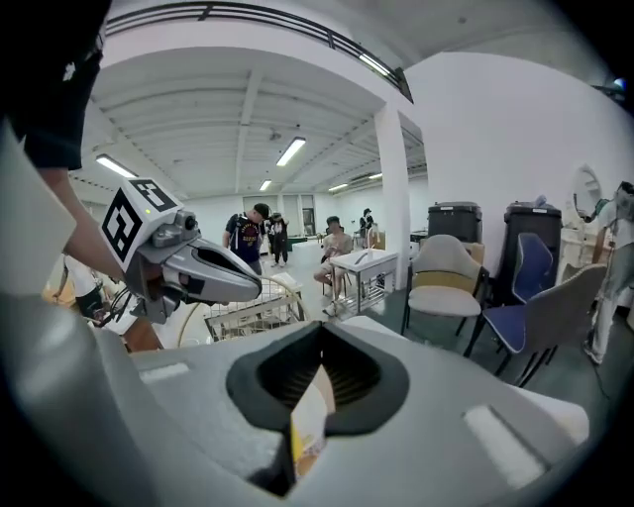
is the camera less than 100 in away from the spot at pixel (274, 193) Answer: No.
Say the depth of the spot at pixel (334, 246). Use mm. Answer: Somewhere near 2474 mm.
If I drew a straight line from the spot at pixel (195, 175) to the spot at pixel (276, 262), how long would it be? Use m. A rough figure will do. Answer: Around 3.35 m, point to point.
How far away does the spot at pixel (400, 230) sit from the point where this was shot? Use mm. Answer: 1634 mm, roughly.
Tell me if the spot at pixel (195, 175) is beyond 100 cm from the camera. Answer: Yes.
